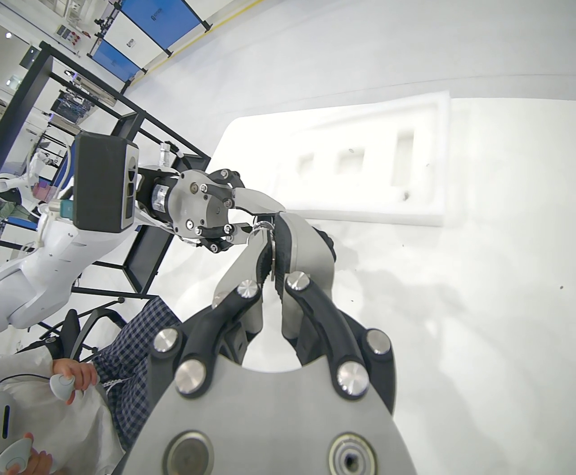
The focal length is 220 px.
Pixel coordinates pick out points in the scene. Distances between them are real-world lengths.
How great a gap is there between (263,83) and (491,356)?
2.211m

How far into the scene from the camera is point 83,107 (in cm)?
458.0

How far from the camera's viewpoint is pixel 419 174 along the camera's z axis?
29.8 cm

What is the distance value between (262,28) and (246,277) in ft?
10.533

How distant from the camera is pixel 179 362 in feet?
0.202

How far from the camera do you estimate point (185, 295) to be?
0.552 metres

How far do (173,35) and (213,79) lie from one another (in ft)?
7.995

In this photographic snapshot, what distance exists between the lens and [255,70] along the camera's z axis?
2029 mm

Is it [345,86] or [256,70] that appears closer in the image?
[345,86]

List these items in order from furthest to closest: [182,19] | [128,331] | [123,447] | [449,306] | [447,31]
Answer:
[182,19] → [447,31] → [128,331] → [123,447] → [449,306]

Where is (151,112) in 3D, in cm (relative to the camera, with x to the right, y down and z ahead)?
(-207.8, -188.1, 342.1)

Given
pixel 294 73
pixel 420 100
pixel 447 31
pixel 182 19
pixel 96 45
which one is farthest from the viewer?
pixel 96 45

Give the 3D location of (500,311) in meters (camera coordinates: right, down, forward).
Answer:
(0.263, 0.099, 0.228)

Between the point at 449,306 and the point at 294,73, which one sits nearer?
the point at 449,306

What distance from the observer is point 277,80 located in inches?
68.96

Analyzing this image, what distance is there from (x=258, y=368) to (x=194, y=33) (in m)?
5.204

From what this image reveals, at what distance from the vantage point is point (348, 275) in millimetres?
342

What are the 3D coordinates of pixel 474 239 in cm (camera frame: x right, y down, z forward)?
(25.9, 1.6, 26.5)

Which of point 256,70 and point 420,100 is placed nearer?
point 420,100

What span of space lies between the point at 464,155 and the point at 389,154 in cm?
10.7

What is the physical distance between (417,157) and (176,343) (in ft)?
1.207

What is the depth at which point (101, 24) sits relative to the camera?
374.0 centimetres

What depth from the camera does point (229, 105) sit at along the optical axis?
2050 millimetres
